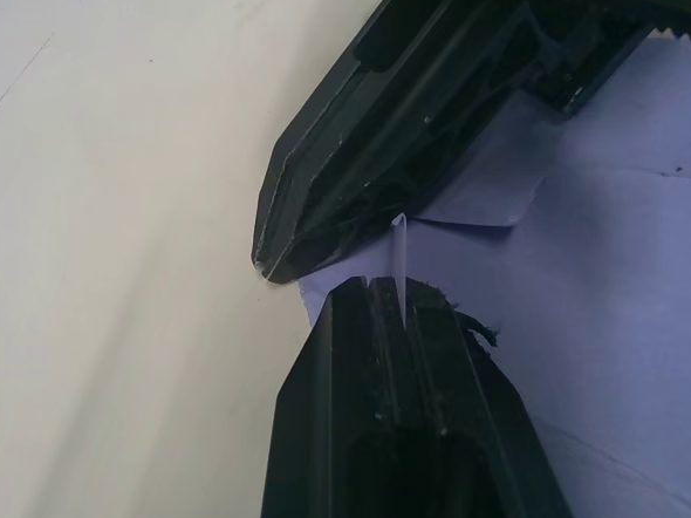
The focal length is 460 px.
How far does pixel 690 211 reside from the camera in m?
0.09

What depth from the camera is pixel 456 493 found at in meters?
0.06

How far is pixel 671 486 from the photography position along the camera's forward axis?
7.0 centimetres

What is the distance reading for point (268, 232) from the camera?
3.75 inches

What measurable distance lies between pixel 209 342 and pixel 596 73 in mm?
107

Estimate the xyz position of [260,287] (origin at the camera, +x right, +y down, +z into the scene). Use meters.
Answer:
(-0.019, 0.007, 0.106)

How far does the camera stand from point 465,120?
9.0 cm

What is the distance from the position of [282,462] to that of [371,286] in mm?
32

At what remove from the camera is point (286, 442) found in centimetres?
6.1

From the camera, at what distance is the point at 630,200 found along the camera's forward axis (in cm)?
9.2

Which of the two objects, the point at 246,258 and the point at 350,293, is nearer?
the point at 350,293

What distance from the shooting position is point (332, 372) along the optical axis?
6.2 cm

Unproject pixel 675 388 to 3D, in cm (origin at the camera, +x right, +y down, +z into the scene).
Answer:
(5.4, 2.1, 7.5)

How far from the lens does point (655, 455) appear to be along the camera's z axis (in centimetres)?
7.2

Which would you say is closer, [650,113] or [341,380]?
[341,380]

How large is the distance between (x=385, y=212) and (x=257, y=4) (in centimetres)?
11.1

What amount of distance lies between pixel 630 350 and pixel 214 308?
0.08 m

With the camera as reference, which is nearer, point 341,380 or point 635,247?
point 341,380

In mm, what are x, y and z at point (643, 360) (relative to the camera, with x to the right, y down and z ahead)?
(51, 17, 79)

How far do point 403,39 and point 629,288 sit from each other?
0.203ft
